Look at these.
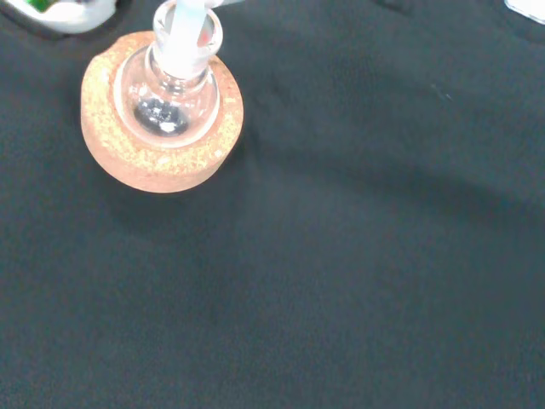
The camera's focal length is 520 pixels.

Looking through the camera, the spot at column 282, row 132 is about 0.31 meters away.
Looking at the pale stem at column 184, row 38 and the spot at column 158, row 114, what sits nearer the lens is the pale stem at column 184, row 38.
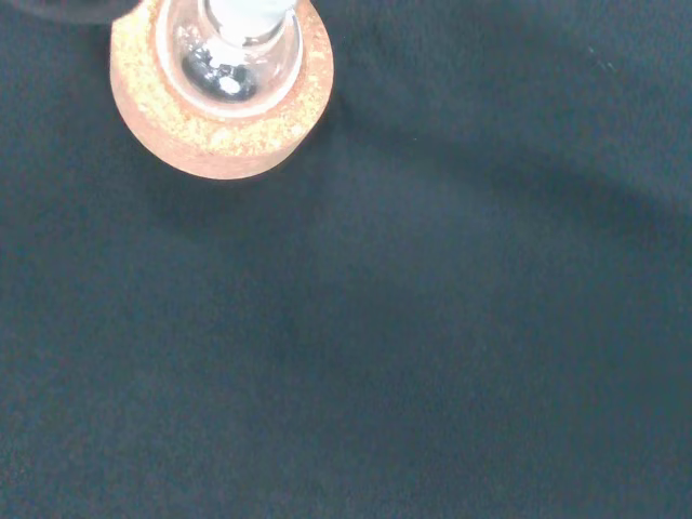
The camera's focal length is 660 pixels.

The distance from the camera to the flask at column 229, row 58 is 0.22 meters.
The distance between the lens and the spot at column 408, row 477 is 0.26 meters.
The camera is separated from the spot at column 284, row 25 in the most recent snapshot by 0.22 meters.
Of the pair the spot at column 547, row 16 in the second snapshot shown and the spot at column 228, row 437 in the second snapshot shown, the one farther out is the spot at column 547, row 16 in the second snapshot shown.
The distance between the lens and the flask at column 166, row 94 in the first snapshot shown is 0.23 meters.
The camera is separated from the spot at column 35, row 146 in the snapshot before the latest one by 0.26 meters.
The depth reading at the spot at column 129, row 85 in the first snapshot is 0.24 meters.
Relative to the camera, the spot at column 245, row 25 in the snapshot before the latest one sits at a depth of 0.32 meters.
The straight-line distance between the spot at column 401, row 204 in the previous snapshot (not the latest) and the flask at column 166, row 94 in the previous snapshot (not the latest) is 0.16 meters.
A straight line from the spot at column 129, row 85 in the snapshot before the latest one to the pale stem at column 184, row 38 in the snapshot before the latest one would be 0.05 meters long.
